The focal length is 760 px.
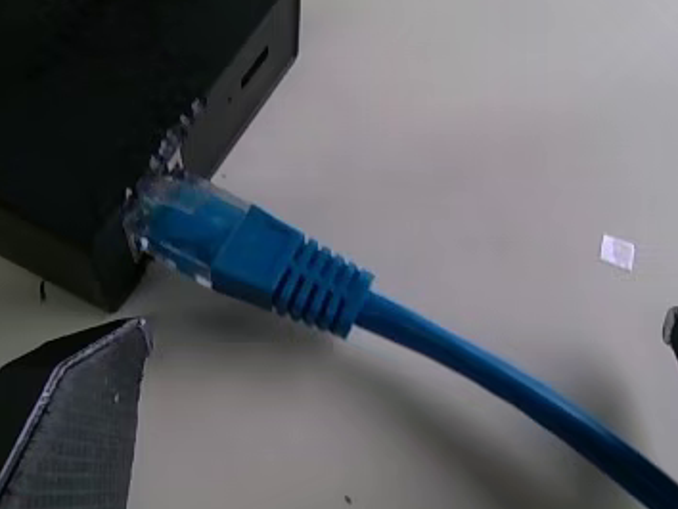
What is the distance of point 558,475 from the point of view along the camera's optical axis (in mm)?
105

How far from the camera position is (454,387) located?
111 mm

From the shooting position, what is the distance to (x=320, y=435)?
106 millimetres

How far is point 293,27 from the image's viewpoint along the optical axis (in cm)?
13.2

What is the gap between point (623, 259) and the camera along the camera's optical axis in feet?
0.410

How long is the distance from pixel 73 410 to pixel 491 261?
72 millimetres

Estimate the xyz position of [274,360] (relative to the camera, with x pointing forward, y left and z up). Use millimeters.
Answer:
(111, 9, -16)

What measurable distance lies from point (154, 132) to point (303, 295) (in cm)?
3.1

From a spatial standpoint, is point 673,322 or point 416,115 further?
point 416,115

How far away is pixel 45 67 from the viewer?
10.9 cm

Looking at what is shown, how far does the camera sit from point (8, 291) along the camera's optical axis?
0.113 meters

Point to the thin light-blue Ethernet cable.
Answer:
[487,381]

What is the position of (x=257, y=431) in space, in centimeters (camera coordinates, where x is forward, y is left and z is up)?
(10.6, 1.1, -2.5)

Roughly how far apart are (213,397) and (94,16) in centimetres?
6.0

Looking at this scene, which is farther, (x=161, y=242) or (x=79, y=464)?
(x=161, y=242)

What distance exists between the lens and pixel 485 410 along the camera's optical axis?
0.359 ft

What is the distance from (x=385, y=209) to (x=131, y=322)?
2.04 inches
